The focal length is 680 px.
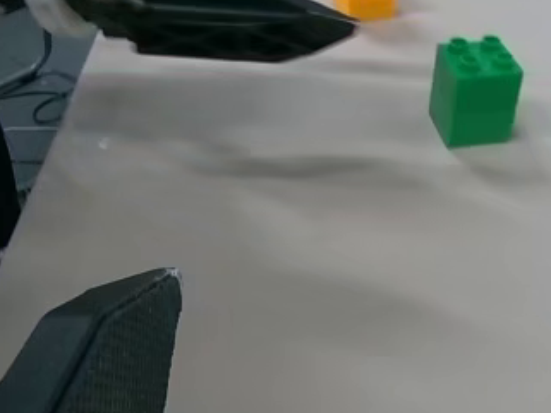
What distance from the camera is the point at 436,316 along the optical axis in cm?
23.1

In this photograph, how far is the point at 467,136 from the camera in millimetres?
303

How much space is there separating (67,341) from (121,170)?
23.8 centimetres

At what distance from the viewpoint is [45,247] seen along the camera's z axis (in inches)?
10.73

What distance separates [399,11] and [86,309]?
14.60 inches

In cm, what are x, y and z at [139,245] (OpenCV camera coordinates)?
(-5.2, 1.5, 27.0)

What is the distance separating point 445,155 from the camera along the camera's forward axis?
0.992 ft

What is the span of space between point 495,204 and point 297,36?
10.7cm

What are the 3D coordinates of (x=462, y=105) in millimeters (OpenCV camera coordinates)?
(83, -45, 294)

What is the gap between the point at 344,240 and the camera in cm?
26.3

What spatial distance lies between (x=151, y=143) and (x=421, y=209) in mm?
128

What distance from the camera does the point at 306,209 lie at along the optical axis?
0.278 meters

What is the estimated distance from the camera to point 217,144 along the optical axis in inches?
12.42

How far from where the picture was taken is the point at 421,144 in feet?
1.013

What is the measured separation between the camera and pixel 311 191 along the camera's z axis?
287 mm

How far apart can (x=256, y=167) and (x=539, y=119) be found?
0.465 ft

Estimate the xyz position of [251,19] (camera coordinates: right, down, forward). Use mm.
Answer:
(-8, -66, 242)

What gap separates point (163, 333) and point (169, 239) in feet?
0.586
